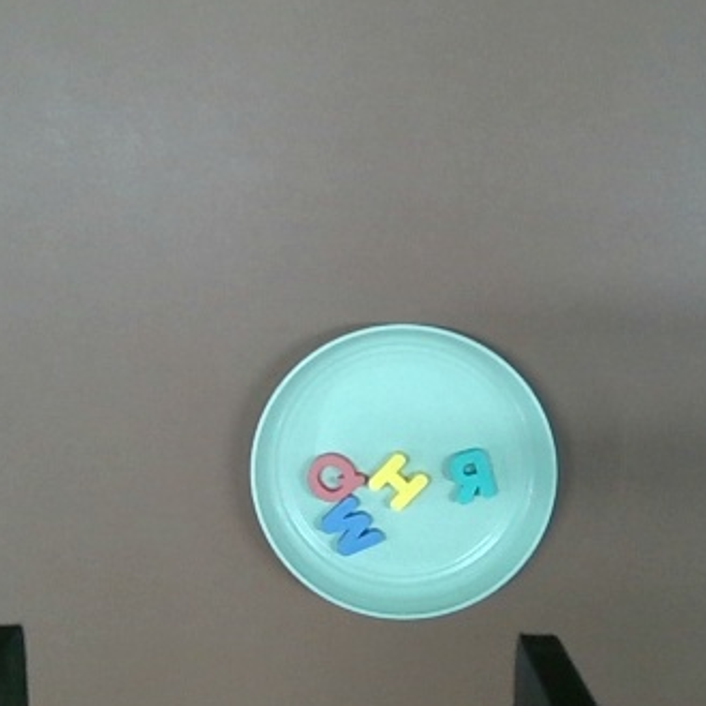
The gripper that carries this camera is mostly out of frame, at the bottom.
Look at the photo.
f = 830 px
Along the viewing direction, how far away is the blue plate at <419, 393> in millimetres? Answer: Around 557 millimetres.
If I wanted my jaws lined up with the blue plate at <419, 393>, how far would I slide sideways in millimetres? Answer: Right by 73 millimetres.
